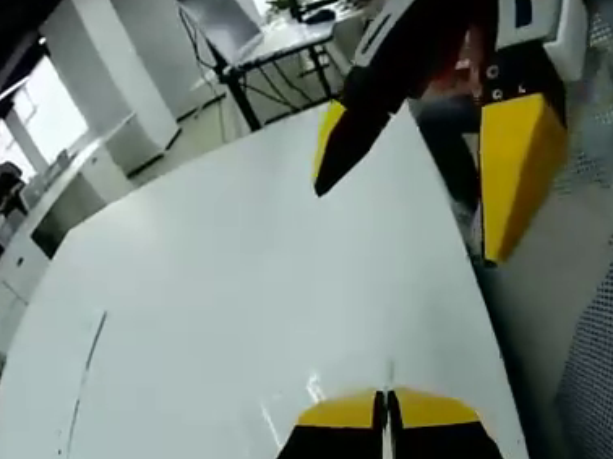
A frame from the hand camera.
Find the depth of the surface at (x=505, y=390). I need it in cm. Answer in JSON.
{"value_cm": 19.9}
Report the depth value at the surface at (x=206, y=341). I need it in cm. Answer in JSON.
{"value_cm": 37.4}
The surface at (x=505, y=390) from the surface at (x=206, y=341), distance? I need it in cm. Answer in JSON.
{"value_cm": 31.2}
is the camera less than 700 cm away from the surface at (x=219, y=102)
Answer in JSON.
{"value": true}
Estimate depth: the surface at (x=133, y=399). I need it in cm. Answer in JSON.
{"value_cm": 35.9}
